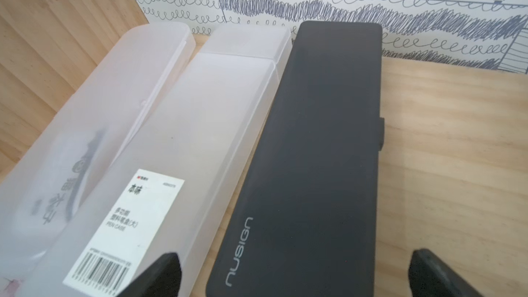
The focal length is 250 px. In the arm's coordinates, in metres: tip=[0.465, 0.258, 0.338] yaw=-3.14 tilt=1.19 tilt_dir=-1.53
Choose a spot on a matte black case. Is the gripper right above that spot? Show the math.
Matte black case: pixel (297, 248)
Spot straight below the gripper: (295, 269)
Gap right in the picture ≈ 0.000 m
Gap up in the picture ≈ 0.008 m
Picture right, in the arm's axes = (cos(yaw), sin(yaw)) = (cos(-3.14), sin(-3.14)) = (-1.000, -0.002)
Picture up, in the arm's axes = (-sin(yaw), cos(yaw)) = (0.002, -1.000)
Move = gap right × picture right + gap up × picture up = 0.000 × (-1.000, -0.002) + 0.008 × (0.002, -1.000) = (0.000, -0.008) m
New position = tip + move = (0.465, 0.258) + (0.000, -0.008) = (0.465, 0.250) m
Distance to move = √(0.000² + (-0.008)²) = 0.008 m
Lined up (within 0.02 m)? 0.008 < 0.02, so yes
